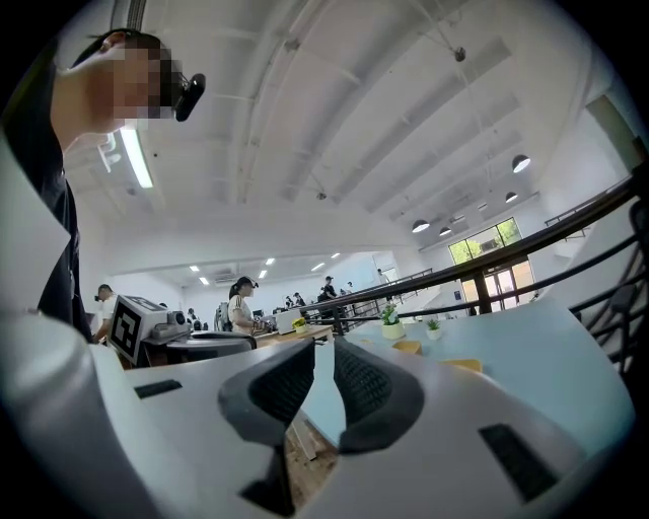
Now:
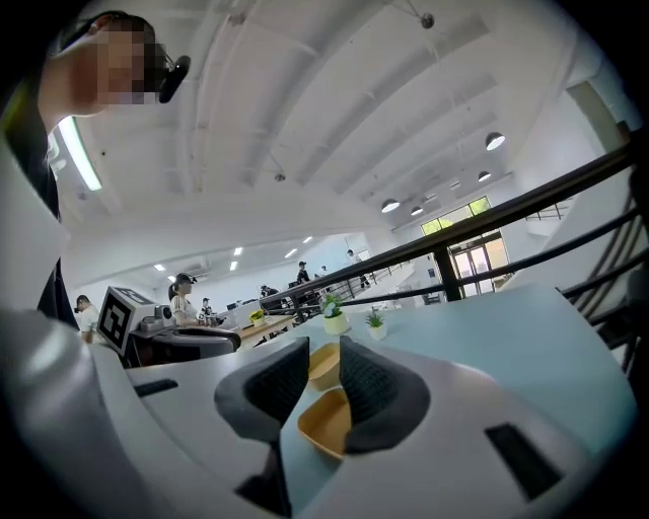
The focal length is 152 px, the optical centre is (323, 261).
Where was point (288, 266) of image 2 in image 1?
[314, 279]
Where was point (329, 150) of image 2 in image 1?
[364, 171]
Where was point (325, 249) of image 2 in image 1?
[352, 266]
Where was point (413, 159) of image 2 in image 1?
[442, 181]
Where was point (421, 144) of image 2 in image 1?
[450, 166]
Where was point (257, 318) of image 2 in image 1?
[299, 326]
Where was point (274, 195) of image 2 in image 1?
[310, 211]
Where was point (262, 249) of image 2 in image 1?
[291, 261]
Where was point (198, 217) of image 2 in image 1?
[240, 226]
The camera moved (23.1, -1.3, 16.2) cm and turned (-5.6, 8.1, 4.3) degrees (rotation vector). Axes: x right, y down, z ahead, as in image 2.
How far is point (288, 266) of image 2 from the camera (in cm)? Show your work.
Same point in image 1: (314, 279)
Lens distortion: small
Without the rotation = (314, 279) rotated by (5.6, -8.1, -4.3) degrees = (293, 266)
Disparity in x = 293 - 288 = 5 px, too small to triangulate
Depth by eye ≈ 606.5 cm
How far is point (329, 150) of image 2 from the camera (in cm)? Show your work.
Same point in image 1: (364, 171)
Lens distortion: too large to triangulate
Depth by eye ≈ 308.1 cm
